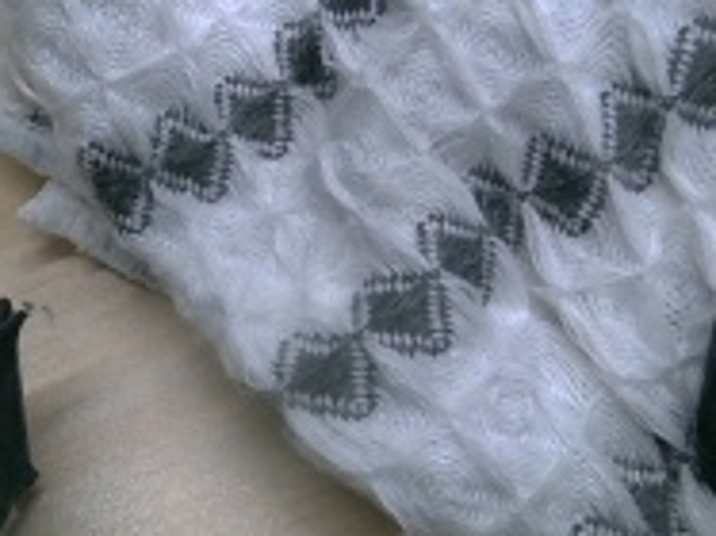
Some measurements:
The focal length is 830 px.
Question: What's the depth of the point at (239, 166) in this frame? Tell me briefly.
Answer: The point at (239, 166) is at a depth of 10.5 centimeters.

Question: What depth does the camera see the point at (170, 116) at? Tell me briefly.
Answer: Along the camera's viewing axis, the point at (170, 116) is 10.1 centimeters out.

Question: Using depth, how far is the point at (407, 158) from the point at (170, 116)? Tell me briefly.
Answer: The point at (407, 158) and the point at (170, 116) sit about 3.0 centimeters from each other.

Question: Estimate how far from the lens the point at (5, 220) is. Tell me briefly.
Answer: The distance from the camera to the point at (5, 220) is 11.7 centimeters.

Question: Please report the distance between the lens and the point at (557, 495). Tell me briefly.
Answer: The point at (557, 495) lies at roughly 9.8 centimeters from the camera.

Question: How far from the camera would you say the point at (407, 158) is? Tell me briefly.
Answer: The distance from the camera to the point at (407, 158) is 10.4 centimeters.

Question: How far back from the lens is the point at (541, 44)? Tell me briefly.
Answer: Looking through the camera, the point at (541, 44) is about 10.1 centimeters away.

